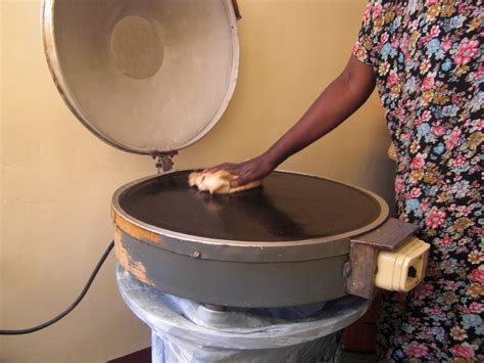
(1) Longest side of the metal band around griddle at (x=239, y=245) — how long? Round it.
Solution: Roughly 0.6 meters
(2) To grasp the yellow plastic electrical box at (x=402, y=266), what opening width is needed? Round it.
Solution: Roughly 0.1 meters
